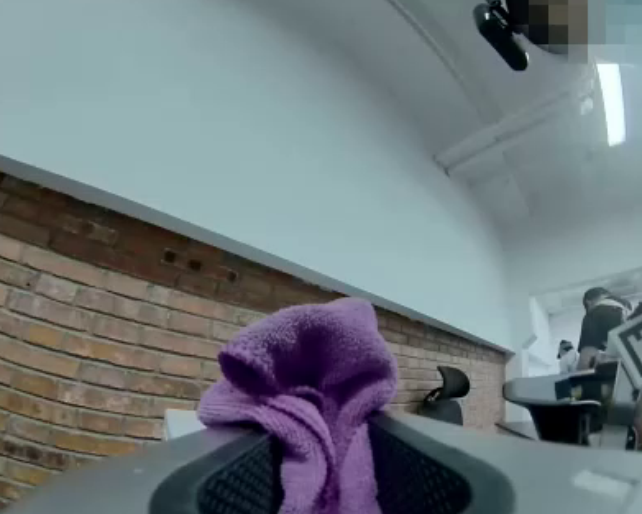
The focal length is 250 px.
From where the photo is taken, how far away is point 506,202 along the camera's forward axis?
8.153ft

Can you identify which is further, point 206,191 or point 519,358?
point 519,358

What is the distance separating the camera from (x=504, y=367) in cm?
219.5

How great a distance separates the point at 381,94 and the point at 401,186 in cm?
83.8

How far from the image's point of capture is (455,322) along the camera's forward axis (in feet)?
4.329

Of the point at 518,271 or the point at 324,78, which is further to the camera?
the point at 518,271

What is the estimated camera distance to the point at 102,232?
0.552m

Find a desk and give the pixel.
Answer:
(557, 391)

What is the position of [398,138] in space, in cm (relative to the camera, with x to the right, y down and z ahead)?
(49.3, -77.7, 153.0)

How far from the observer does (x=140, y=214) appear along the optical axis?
22.02 inches

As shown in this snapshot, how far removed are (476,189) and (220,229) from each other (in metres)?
2.725

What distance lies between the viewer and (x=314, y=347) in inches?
3.93

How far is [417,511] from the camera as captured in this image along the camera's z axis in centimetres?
5.7

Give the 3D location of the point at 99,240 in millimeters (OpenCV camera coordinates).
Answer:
(-589, -62, 540)

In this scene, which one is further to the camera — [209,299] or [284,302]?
[284,302]

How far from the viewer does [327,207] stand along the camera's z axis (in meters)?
0.908

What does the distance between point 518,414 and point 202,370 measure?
3.076m

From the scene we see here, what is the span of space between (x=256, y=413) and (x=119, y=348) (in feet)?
2.142
